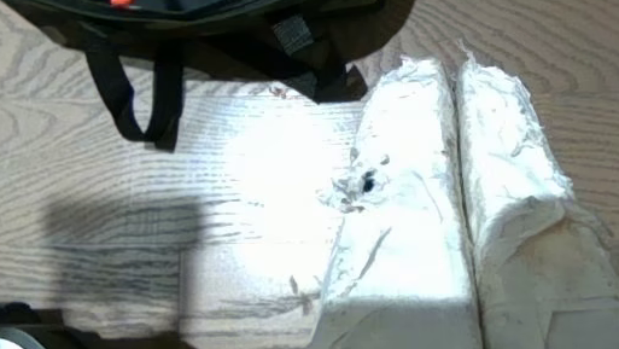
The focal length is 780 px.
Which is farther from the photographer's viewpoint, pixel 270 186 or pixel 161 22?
pixel 270 186

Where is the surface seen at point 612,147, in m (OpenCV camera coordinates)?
(0.270, -0.023, 0.672)

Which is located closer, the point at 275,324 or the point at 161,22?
the point at 161,22

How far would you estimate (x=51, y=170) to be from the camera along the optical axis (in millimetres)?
732

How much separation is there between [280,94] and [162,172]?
127mm

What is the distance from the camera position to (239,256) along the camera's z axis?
0.702 m

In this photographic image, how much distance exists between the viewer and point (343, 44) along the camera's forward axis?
2.340 ft

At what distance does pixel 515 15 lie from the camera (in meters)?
0.699

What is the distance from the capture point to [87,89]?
738 mm

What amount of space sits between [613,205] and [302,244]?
0.908 ft

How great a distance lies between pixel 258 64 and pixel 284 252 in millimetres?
172

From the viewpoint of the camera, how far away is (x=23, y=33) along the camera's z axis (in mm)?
752

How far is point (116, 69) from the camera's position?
61.2 centimetres

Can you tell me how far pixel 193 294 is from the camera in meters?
0.703

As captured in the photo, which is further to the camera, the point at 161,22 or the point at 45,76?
the point at 45,76

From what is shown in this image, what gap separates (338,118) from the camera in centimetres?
70.5

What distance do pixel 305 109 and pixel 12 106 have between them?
0.893 feet

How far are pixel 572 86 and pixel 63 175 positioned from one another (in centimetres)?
46.9

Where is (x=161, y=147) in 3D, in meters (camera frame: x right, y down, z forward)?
(-0.133, -0.024, 0.723)

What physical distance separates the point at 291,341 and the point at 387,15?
305 mm

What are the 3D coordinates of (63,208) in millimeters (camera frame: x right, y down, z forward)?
(-220, 30, 726)
